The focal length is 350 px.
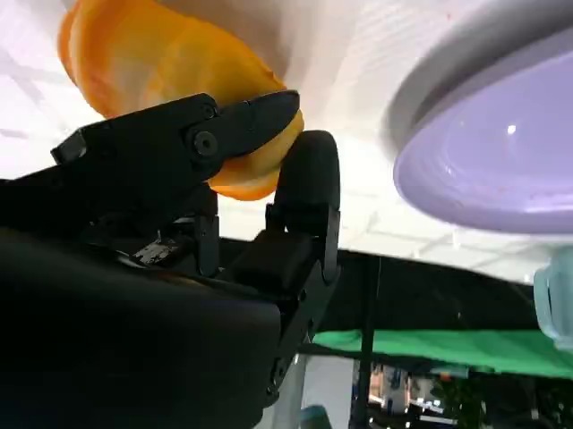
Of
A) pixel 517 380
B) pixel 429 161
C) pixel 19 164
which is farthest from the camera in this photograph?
pixel 517 380

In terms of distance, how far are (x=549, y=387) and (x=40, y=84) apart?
4.775 meters

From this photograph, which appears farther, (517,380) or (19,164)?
(517,380)

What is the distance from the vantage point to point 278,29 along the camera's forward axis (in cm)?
15.5

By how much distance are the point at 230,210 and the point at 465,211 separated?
0.222 meters

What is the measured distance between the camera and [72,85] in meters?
0.209

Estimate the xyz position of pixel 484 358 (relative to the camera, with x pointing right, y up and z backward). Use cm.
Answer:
(46.4, -33.2, -81.4)

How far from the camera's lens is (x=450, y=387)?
3.686 meters

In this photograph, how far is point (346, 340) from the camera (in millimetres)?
775

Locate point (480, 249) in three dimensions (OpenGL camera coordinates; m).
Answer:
(0.216, -0.036, -0.389)

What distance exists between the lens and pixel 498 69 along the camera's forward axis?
0.433 ft

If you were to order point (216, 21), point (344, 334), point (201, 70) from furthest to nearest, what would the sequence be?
point (344, 334)
point (216, 21)
point (201, 70)

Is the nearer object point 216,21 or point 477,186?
point 216,21

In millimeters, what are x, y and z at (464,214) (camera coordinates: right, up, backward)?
(129, 2, -255)

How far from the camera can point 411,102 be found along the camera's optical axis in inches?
7.35

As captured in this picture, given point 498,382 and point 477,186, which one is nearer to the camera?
point 477,186

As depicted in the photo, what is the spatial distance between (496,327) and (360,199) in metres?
0.699

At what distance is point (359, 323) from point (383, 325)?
0.057 metres

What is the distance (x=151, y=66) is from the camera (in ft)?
0.393

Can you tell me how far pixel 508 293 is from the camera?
0.823 metres

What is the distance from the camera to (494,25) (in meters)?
0.139

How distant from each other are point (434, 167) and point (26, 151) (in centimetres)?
33.1

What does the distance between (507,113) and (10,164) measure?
1.351 ft
